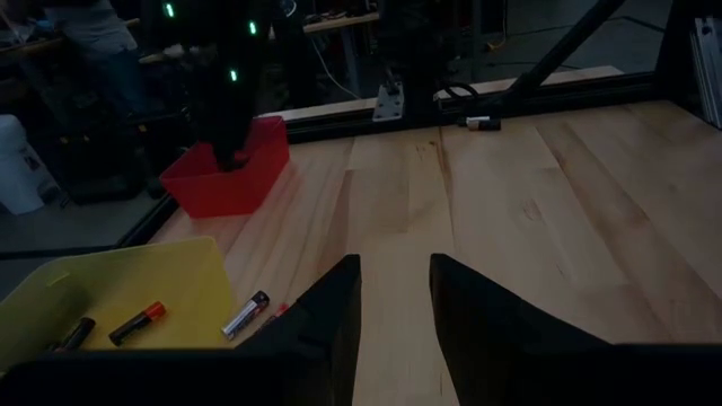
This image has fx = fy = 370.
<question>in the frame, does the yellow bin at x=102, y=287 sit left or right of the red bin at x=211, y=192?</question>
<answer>left</answer>
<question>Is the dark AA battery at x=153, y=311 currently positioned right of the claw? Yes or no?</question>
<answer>No</answer>
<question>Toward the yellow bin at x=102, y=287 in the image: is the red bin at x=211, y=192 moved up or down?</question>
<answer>down</answer>
